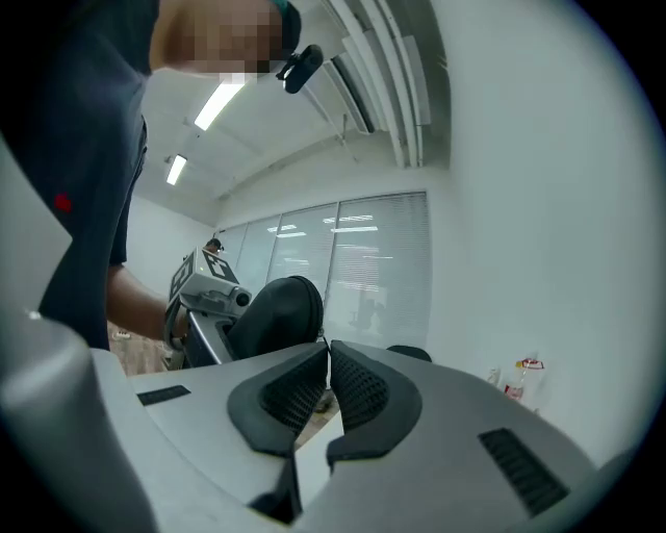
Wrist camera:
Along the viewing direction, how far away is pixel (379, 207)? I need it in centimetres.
around 176.0 cm

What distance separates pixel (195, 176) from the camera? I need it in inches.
around 109.9 in

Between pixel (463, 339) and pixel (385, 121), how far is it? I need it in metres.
around 2.111 m

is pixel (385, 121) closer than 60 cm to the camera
no

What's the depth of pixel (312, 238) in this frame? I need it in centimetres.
around 214.8 cm

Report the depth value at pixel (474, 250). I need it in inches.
around 35.3 in

